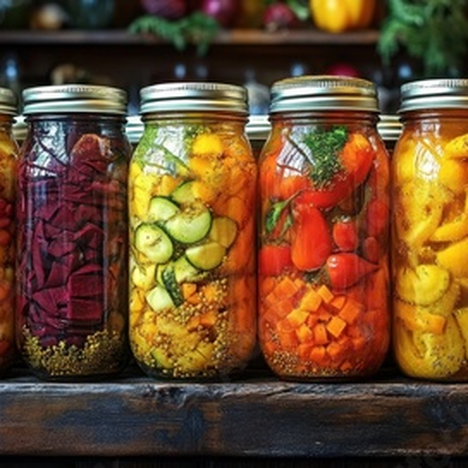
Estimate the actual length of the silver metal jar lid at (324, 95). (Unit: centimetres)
about 6.7 cm
